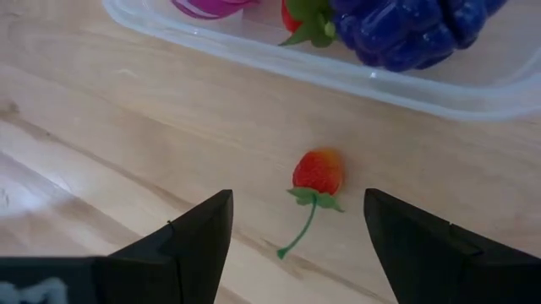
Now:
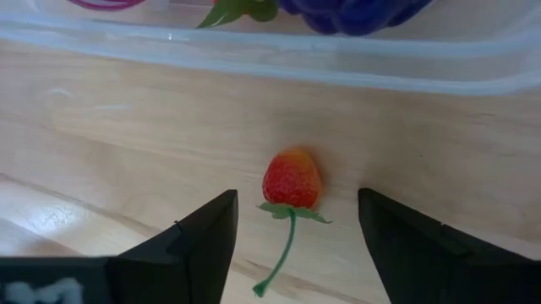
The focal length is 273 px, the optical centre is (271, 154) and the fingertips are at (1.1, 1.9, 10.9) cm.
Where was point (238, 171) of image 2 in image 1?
[271, 160]
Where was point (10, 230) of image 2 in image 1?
[45, 187]
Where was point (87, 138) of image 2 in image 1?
[140, 115]
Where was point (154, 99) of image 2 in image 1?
[209, 91]
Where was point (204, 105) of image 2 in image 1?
[253, 103]
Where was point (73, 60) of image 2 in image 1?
[147, 49]
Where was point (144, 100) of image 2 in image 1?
[201, 91]
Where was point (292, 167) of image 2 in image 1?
[321, 162]
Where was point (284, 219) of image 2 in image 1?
[305, 205]
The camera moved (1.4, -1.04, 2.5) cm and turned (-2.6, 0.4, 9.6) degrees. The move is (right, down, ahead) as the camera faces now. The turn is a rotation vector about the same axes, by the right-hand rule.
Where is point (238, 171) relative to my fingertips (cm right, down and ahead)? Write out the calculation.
In image 1: (271, 160)
Lens distortion: small
Without the rotation = (271, 160) rotated by (2.6, -0.4, -9.6) degrees = (269, 148)
Shift in x = 269 - 238 = 31 px
Pixels from centre = 269 - 271 = -2 px
Depth = (focal length * move right - pixels from centre * move ahead) / shift = (273 * 1.4 - (-2) * 2.5) / 31 = (382.2 - (-5)) / 31 = 387.2 / 31 = 12.5 cm
Right of the camera = (x - centre x) * depth / focal length = (238 - 271) * 12.5 / 273 = -1.5 cm
Down from the camera = (y - centre y) * depth / focal length = (171 - 154) * 12.5 / 273 = 0.8 cm
Offset = (right, down, depth) - fingertips = (-1.5, 0.8, 12.5) - (1.1, 1.9, 10.9) = (-2.6, -1.1, 1.6) cm
Between the fingers? no
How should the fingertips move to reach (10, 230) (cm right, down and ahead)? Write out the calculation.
In image 1: (45, 187)
Lens distortion: small
Without the rotation = (45, 187) rotated by (2.6, -0.4, -9.6) degrees = (51, 212)
Shift in x = 51 - 10 = 41 px
Pixels from centre = 51 - 271 = -220 px
Depth = (focal length * move right - pixels from centre * move ahead) / shift = (273 * 1.4 - (-220) * 2.5) / 41 = (382.2 - (-550)) / 41 = 932.2 / 41 = 22.7 cm
Right of the camera ~ -22.0 cm
Down from the camera ~ 6.5 cm
Offset = (right, down, depth) - fingertips = (-22.0, 6.5, 22.7) - (1.1, 1.9, 10.9) = (-23.1, 4.6, 11.8) cm
Between the fingers? no
